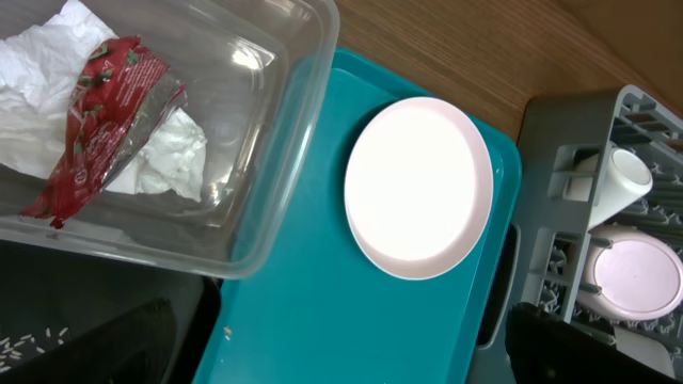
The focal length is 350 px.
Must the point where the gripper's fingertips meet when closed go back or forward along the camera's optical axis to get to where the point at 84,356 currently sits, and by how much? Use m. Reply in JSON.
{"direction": "back", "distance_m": 0.032}

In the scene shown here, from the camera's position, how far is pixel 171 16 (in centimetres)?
26.8

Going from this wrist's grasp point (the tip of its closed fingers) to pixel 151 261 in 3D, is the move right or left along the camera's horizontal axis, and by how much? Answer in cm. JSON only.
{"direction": "left", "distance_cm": 10.1}

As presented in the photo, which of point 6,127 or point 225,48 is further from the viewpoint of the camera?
point 225,48

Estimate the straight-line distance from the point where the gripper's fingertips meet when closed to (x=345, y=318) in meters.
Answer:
0.275

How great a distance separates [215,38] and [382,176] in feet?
0.644

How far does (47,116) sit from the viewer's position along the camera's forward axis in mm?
217

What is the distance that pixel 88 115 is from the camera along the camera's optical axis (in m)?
0.199

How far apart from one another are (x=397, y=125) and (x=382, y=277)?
0.527ft

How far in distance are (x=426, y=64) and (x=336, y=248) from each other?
21.8 cm

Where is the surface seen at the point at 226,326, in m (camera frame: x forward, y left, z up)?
(0.305, 0.103, -0.118)

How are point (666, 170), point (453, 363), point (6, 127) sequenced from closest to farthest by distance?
point (6, 127) < point (453, 363) < point (666, 170)

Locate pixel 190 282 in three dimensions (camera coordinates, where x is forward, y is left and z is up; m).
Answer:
(0.287, 0.127, -0.074)

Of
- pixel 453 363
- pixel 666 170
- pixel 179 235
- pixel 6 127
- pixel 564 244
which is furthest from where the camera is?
pixel 666 170

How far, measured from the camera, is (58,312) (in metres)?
0.256

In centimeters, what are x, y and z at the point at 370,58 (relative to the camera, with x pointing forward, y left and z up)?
(34.7, -2.7, 13.6)

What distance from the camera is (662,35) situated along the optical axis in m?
0.457

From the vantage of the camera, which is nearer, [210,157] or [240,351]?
[210,157]

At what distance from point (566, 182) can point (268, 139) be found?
321mm

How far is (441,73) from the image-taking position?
0.383m

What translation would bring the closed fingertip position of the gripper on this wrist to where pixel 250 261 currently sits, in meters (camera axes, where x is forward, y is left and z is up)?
(0.110, 0.054, -0.007)

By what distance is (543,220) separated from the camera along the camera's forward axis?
387mm

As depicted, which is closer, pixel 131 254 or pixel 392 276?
pixel 131 254

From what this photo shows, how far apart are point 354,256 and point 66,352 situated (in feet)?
0.983

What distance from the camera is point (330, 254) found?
0.342 metres

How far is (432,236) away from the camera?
15.24 inches

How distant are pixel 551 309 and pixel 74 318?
44.6 cm
